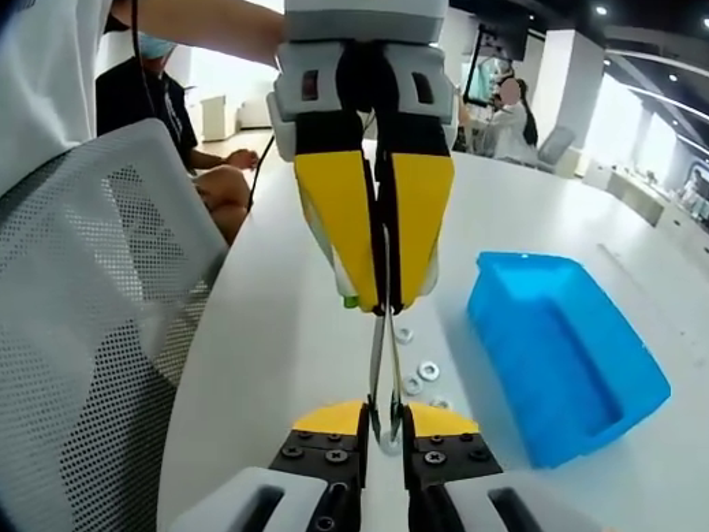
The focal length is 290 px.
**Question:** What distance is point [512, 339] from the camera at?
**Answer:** 16.4 centimeters.

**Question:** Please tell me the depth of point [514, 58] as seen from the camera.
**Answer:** 122.7 centimeters.

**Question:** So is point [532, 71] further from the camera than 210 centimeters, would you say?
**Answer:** Yes.

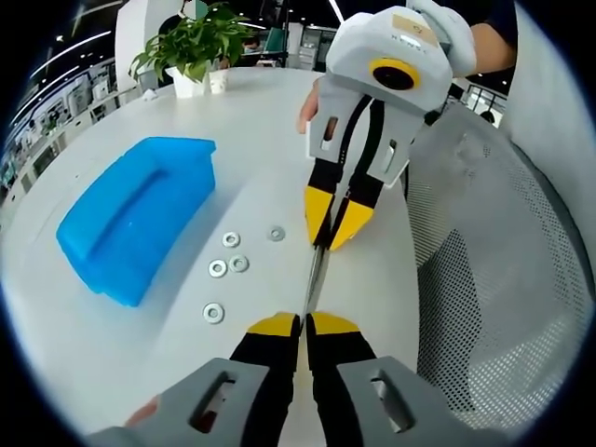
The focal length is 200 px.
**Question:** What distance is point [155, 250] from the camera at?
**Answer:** 12.4 centimeters.

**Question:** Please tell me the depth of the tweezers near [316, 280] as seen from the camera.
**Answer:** 14.5 centimeters.

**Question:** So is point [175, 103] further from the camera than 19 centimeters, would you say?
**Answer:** Yes.

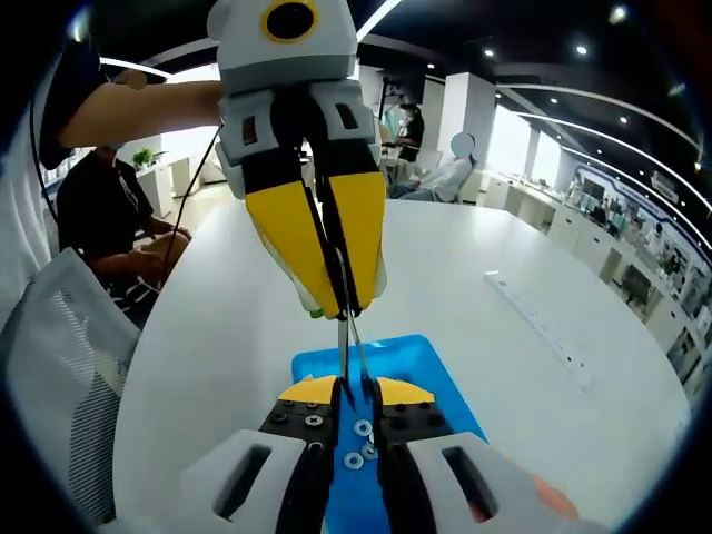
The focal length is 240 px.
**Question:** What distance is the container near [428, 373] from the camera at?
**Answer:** 19.2 centimeters.

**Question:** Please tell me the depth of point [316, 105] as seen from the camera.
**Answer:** 9.6 centimeters.

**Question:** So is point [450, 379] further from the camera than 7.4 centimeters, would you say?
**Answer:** Yes.

